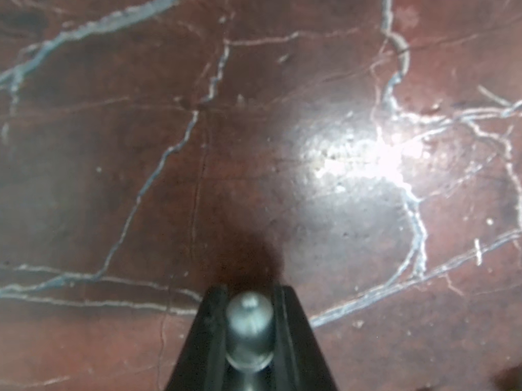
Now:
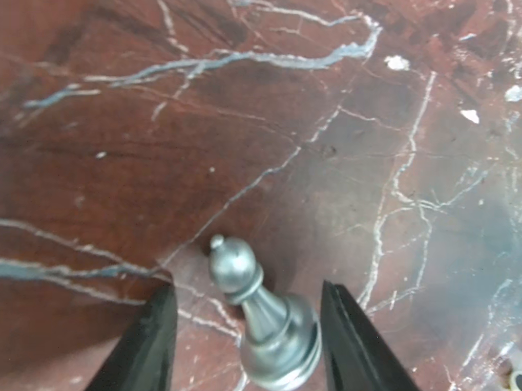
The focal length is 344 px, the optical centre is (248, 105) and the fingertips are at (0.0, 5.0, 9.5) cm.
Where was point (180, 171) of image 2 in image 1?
[65, 181]
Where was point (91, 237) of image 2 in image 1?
[21, 258]
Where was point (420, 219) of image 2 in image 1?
[477, 137]
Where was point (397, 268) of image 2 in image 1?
[463, 211]
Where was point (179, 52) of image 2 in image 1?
out of view
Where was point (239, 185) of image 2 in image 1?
[142, 175]
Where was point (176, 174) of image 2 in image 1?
[63, 185]
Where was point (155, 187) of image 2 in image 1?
[50, 202]
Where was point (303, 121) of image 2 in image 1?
[182, 79]
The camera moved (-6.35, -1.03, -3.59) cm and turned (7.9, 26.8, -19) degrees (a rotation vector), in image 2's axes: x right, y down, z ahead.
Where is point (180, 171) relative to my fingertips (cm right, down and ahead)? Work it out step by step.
In image 1: (65, 181)
Lens distortion: small
With the camera's turn undone = (65, 181) rotated by (-7.9, -26.8, 19) degrees = (-295, 149)
Shift in x = -295 - 180 = -475 px
Pixels from centre = -295 - 248 = -543 px
Depth = (focal length * move right - pixels from centre * move ahead) / shift = (344 * (-6.35) - (-543) * (-3.59)) / (-475) = (-2184.4 - 1949.37) / (-475) = -4133.77 / (-475) = 8.7 cm
Right of the camera = (x - centre x) * depth / focal length = (180 - 248) * 8.7 / 344 = -1.7 cm
Down from the camera = (y - centre y) * depth / focal length = (171 - 105) * 8.7 / 344 = 1.7 cm
Offset = (right, down, depth) - fingertips = (-1.7, 1.7, 8.7) - (0.0, 5.0, 9.5) = (-1.7, -3.3, -0.8) cm
Between the fingers? no
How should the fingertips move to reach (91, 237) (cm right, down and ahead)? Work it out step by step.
In image 1: (21, 258)
Lens distortion: small
With the camera's turn undone = (21, 258) rotated by (-7.9, -26.8, 19) degrees = (-513, 268)
Shift in x = -513 - 91 = -604 px
Pixels from centre = -513 - 248 = -761 px
Depth = (focal length * move right - pixels from centre * move ahead) / shift = (344 * (-6.35) - (-761) * (-3.59)) / (-604) = (-2184.4 - 2731.99) / (-604) = -4916.39 / (-604) = 8.1 cm
Right of the camera ≈ -3.7 cm
Down from the camera ≈ 2.9 cm
Offset = (right, down, depth) - fingertips = (-3.7, 2.9, 8.1) - (0.0, 5.0, 9.5) = (-3.7, -2.1, -1.4) cm
Between the fingers? no
